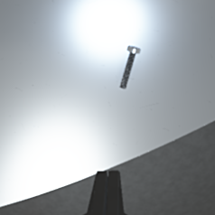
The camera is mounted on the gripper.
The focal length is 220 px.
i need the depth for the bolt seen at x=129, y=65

35.1 cm

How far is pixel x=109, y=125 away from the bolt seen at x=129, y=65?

12.8 cm

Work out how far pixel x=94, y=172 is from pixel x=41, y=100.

20.2 cm

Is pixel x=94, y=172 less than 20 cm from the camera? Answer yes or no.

No

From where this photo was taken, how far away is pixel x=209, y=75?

37.9 cm

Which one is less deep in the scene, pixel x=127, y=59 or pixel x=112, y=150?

Pixel x=127, y=59

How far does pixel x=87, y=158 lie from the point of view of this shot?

45.6 cm

